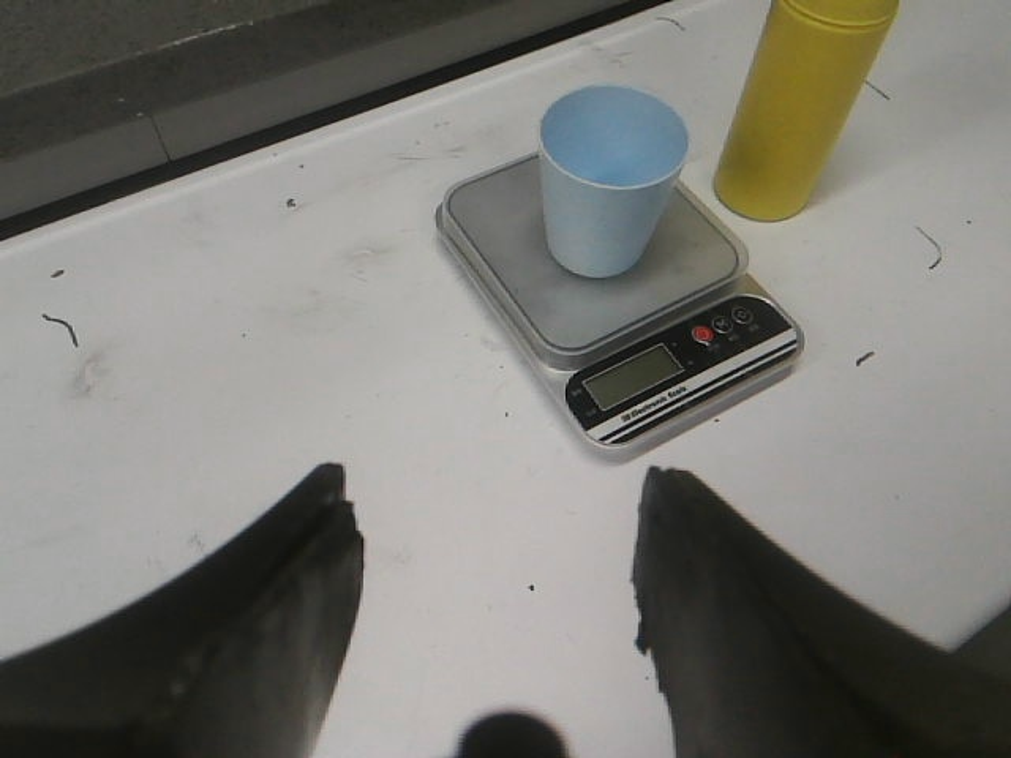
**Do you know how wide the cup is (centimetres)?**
6.5

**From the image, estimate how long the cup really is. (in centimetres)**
9.9

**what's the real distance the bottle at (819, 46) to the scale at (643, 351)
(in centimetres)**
18.5

